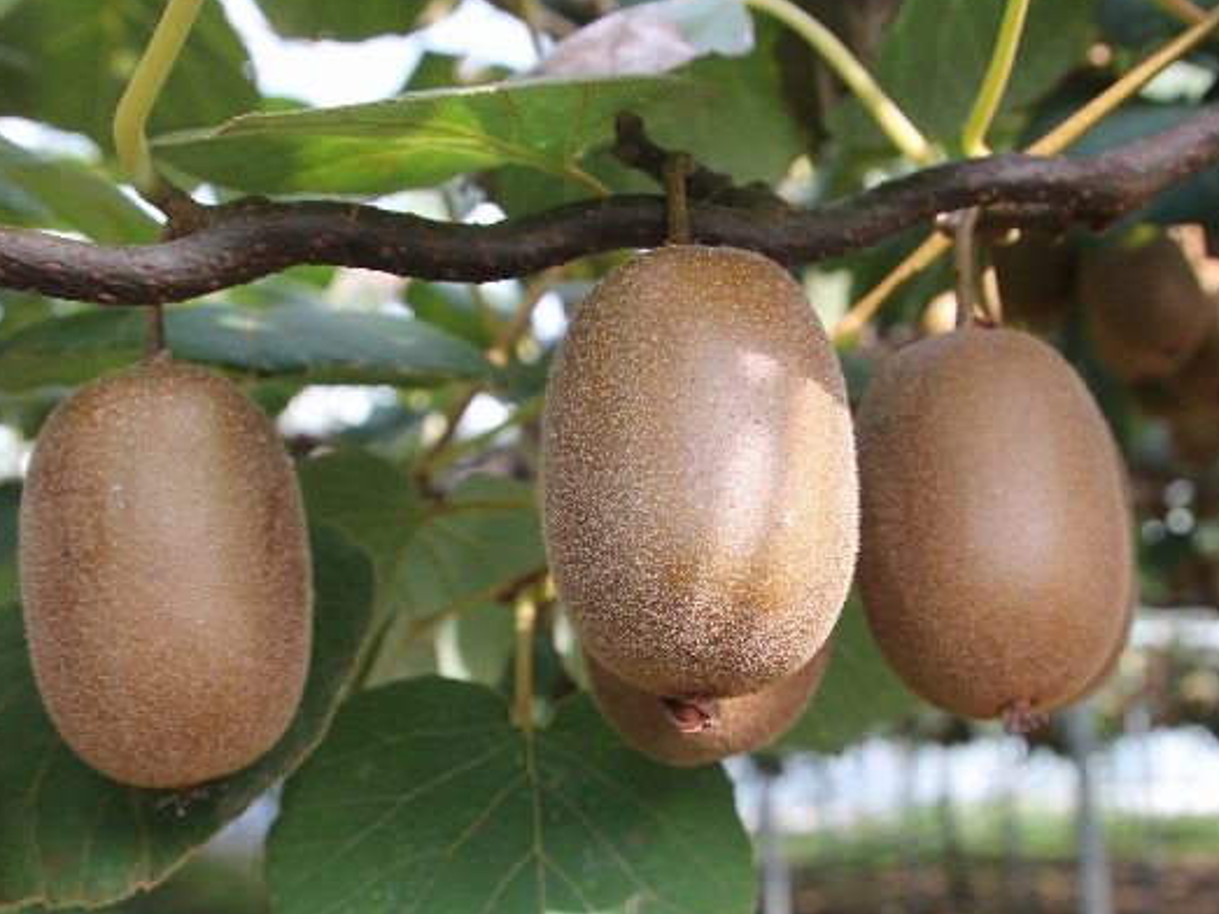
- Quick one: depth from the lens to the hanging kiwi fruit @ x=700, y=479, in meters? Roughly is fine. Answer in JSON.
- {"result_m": 0.24}
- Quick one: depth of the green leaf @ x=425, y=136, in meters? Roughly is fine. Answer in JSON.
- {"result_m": 0.28}
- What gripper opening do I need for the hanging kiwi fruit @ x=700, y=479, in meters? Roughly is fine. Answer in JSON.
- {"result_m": 0.04}
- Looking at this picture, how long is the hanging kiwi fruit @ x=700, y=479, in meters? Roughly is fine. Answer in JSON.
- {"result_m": 0.07}
